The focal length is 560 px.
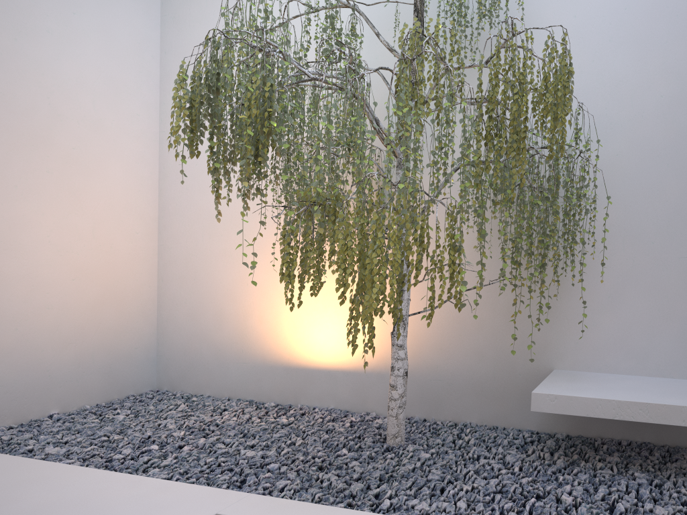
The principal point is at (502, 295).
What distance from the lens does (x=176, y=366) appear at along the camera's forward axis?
175 inches

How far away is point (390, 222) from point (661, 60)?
2.12 metres

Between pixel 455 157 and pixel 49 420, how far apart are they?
3.11m

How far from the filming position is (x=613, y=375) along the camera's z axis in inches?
138

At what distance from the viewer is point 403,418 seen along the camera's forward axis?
3328 millimetres

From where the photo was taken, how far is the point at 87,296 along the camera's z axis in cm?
391

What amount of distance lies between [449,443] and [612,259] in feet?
4.88

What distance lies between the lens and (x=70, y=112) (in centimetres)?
372

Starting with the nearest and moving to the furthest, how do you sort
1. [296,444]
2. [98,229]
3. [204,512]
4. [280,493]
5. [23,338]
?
[204,512], [280,493], [296,444], [23,338], [98,229]

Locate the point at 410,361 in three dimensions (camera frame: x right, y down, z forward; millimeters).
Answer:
(-624, 454, 3907)

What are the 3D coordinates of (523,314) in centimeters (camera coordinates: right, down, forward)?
(14, 13, 368)

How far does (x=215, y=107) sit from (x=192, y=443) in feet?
6.42

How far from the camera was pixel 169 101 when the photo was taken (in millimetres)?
4349

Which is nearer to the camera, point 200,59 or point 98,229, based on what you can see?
point 200,59

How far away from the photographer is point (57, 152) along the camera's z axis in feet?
12.0

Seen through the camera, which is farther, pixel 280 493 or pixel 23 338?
pixel 23 338

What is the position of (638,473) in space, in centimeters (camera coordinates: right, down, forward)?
(72, 92, 292)

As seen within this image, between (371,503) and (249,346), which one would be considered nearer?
(371,503)

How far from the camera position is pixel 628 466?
3114 millimetres

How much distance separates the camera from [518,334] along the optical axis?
12.1 ft

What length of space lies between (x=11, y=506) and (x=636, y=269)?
323 centimetres

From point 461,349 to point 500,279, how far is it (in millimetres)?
542

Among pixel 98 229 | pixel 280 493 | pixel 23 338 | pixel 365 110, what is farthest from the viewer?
pixel 98 229
